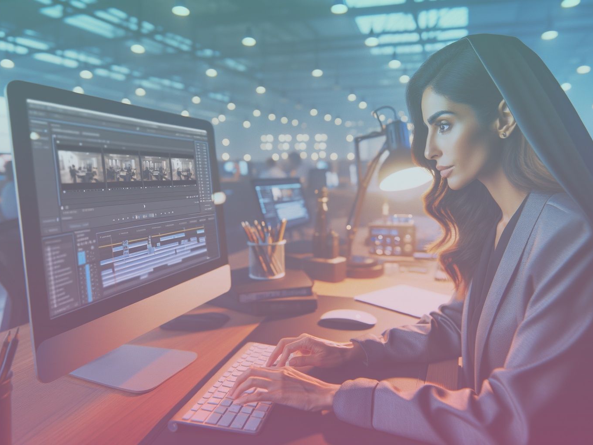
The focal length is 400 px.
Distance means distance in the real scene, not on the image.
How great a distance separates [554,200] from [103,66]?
1205 centimetres

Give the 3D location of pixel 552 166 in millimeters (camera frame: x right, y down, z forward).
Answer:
(408, -90, 608)

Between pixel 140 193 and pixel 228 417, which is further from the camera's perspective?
pixel 140 193

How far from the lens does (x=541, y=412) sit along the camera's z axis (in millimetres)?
549

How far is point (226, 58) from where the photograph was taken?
9605 mm

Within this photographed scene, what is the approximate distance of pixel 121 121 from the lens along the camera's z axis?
2.76 ft

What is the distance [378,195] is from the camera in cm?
449

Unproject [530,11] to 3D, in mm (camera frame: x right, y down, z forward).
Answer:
(4828, -4362, 7923)

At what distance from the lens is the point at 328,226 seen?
216 cm

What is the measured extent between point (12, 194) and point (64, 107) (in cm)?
459

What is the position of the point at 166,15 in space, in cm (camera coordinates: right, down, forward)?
(-251, -404, 807)

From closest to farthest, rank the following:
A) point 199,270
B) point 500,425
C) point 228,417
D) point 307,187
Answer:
point 500,425, point 228,417, point 199,270, point 307,187

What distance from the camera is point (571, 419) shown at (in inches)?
21.8

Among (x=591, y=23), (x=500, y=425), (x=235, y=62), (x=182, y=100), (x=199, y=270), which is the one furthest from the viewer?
(x=182, y=100)

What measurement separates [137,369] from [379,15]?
7880 mm

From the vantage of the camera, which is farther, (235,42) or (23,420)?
(235,42)

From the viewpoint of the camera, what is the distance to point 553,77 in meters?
0.69

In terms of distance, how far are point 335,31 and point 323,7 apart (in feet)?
6.89

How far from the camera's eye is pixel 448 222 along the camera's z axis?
3.95 feet

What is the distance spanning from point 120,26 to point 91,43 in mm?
2109

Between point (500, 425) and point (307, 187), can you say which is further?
point (307, 187)

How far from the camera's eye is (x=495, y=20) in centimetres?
849

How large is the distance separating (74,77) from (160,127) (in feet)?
48.9
